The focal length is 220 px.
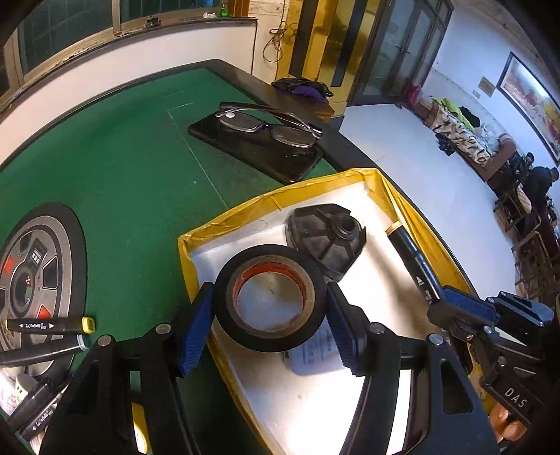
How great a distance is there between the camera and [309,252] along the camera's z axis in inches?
6.17

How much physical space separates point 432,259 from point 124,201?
31.2 centimetres

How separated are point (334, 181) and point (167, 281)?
0.537 feet

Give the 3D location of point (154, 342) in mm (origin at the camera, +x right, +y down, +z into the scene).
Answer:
(-43, 41, 64)

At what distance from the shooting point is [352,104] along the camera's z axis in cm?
214.0

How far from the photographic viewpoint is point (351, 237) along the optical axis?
168 millimetres

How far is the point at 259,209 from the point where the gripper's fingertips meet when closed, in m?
0.058

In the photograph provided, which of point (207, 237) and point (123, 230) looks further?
point (123, 230)

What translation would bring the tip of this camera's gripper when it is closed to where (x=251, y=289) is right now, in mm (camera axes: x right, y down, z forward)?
(-13, 8, 23)

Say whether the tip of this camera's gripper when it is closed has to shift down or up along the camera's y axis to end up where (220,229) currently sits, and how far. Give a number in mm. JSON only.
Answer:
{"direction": "up", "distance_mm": 36}

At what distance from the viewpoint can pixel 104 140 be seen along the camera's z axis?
9.46 inches

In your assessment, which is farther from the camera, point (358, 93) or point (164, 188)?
point (358, 93)

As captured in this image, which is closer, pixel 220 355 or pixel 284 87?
pixel 220 355

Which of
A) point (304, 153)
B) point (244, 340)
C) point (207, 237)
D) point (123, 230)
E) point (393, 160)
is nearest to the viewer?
point (244, 340)

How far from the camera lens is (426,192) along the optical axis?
153.8cm

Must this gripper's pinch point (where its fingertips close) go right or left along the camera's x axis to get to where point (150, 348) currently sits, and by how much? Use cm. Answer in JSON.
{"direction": "left", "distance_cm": 4.3}

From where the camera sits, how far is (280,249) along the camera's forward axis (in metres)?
0.127

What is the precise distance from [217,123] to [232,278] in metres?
0.226

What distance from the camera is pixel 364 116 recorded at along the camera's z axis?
2055mm

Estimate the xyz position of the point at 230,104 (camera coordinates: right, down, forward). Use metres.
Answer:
(-0.052, -0.166, 0.246)

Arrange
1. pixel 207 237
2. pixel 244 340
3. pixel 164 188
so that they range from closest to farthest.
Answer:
1. pixel 244 340
2. pixel 207 237
3. pixel 164 188

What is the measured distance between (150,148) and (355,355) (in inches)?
11.65

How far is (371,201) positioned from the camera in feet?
0.628

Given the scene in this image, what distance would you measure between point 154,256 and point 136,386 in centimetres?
11.3

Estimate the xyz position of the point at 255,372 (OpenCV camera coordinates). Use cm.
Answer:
(-0.9, 9.8, 12.6)

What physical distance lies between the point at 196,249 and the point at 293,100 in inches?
12.98

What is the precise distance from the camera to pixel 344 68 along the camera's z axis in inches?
42.17
